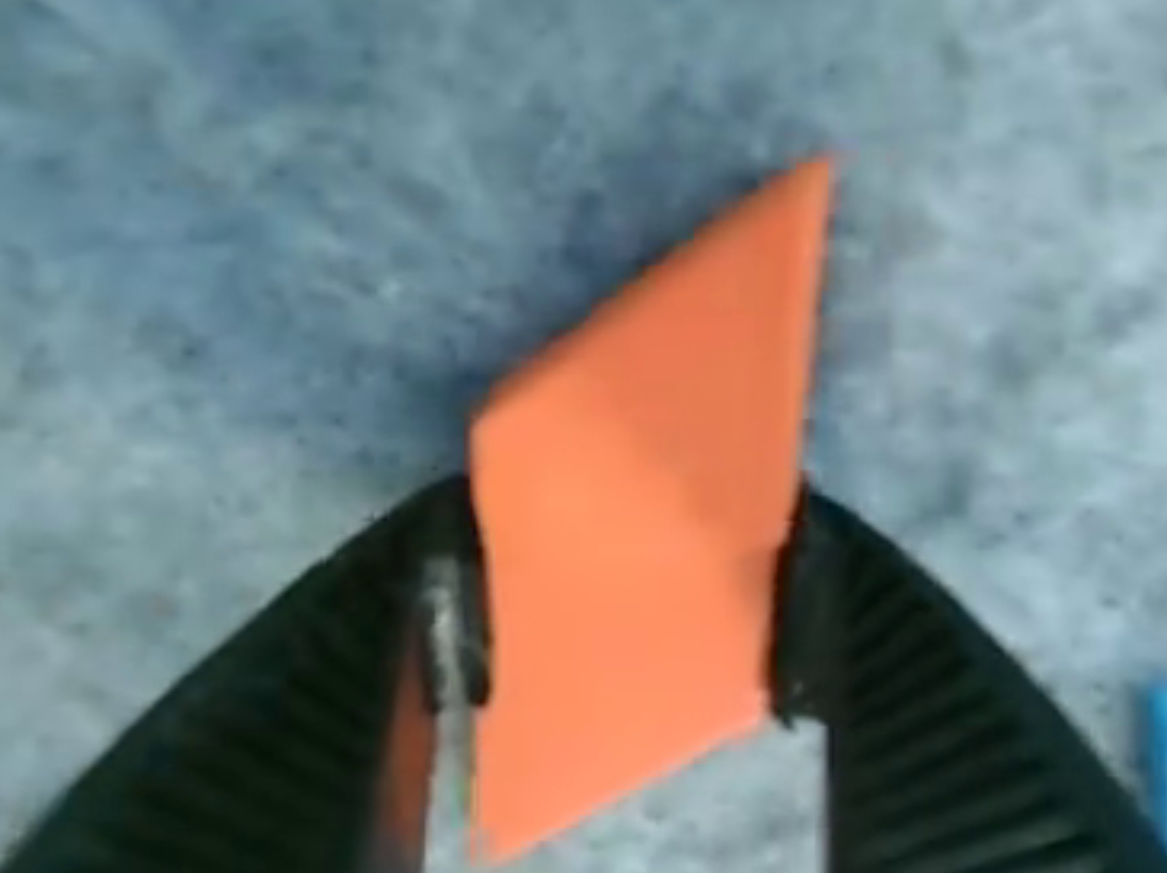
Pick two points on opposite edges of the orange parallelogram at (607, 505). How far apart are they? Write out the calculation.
True size ≈ 2.5 cm
Endpoints: (471, 490), (792, 526)
Size in pixels = √((792 - 471)² + (526 - 490)²) = 323 px
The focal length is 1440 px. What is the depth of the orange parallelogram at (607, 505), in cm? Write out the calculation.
Distance from the camera = focal length · true size / size in pixels = 1440 · 2.5 / 323 = 11.1 cm
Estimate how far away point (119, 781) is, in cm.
8.6
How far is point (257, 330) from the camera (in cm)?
11.5
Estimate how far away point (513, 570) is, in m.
0.112
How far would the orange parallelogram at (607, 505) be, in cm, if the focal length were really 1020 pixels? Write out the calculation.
Distance from the camera = focal length · true size / size in pixels = 1020 · 2.5 / 323 = 7.9 cm
